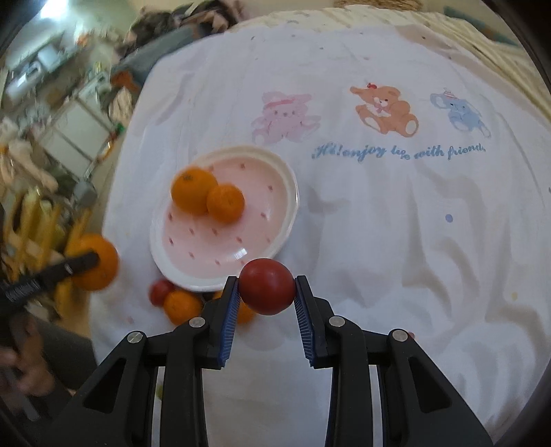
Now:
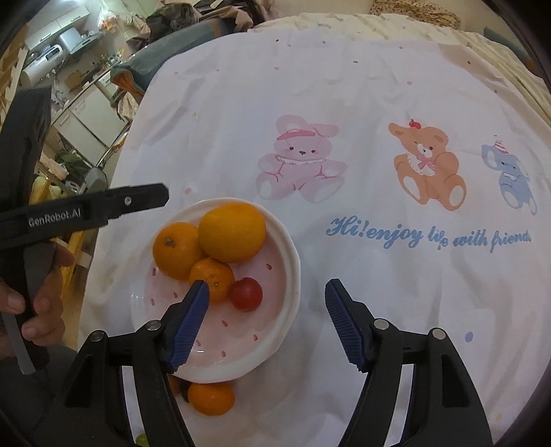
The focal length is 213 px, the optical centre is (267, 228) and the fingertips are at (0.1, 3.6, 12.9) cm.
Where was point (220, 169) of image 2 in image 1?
[220, 133]
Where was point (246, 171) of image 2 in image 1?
[242, 130]
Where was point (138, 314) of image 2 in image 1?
[158, 251]
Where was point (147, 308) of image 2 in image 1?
[166, 246]
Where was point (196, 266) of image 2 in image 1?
[212, 191]
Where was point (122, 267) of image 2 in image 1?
[138, 222]
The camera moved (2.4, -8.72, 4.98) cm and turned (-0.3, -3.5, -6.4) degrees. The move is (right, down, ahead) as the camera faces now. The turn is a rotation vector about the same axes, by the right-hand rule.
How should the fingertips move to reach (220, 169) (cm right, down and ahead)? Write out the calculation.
Same point in image 1: (220, 133)
Lens distortion: too large to triangulate
Depth ≈ 28.2 cm
Right of the camera ≈ -6.5 cm
Down from the camera ≈ -8.2 cm
Offset = (right, down, depth) - fingertips = (-6.5, -8.2, 28.2) - (0.1, 3.6, 12.9) = (-6.6, -11.8, 15.3) cm
If I closed now, would that point be between the fingertips? no
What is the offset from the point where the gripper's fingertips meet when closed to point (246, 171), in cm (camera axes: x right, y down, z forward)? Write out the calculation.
Same point in image 1: (242, 130)
Lens distortion: too large to triangulate
Depth ≈ 26.8 cm
Right of the camera ≈ -2.8 cm
Down from the camera ≈ -7.5 cm
Offset = (right, down, depth) - fingertips = (-2.8, -7.5, 26.8) - (0.1, 3.6, 12.9) = (-2.9, -11.1, 13.9) cm
If I closed now, would that point be between the fingertips? no
